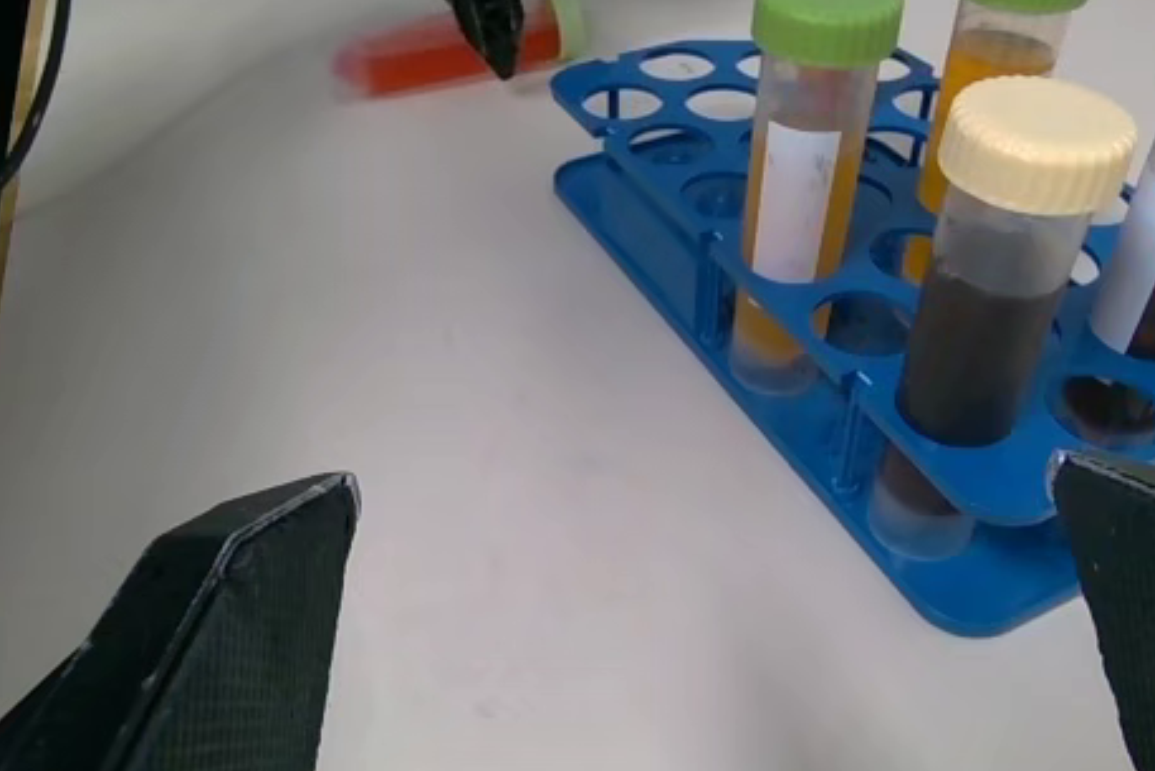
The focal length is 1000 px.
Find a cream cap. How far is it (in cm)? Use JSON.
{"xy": [1040, 145], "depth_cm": 17.9}
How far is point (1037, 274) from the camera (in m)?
0.194
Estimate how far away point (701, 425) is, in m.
0.298
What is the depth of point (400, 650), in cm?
24.2
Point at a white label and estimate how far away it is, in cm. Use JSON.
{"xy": [797, 175], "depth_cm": 24.9}
